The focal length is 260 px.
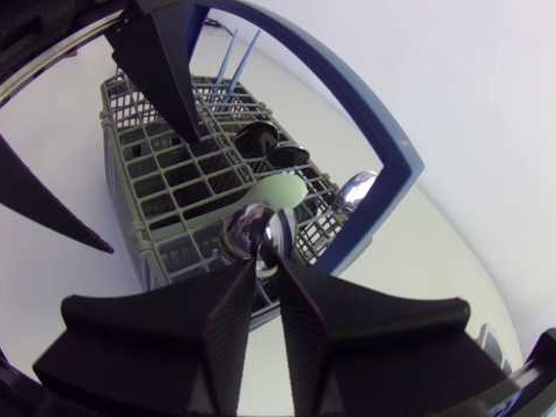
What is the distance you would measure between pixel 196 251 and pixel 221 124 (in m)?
0.112

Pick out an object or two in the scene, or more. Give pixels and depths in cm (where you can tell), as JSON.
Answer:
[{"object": "metal spoon", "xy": [261, 229]}, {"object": "pale green spoon", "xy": [283, 189], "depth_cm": 15.0}]

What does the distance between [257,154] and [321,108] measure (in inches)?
19.85

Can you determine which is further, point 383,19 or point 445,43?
point 383,19

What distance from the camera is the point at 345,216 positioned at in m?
0.192

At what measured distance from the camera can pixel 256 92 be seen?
0.533m

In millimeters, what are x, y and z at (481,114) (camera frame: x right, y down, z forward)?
(463, -205, 435)

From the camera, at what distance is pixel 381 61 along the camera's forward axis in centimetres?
53.9

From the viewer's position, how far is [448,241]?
498 millimetres

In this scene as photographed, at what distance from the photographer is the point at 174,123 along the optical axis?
0.427 ft

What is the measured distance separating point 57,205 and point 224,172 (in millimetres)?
102

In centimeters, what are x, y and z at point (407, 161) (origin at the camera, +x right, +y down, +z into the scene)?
(4.3, -1.5, 8.0)

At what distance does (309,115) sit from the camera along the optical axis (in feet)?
1.857

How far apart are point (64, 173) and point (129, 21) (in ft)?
0.751

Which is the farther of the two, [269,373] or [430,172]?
[430,172]

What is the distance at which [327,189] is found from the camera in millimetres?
198

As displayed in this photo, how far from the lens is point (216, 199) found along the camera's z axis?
15.0 cm
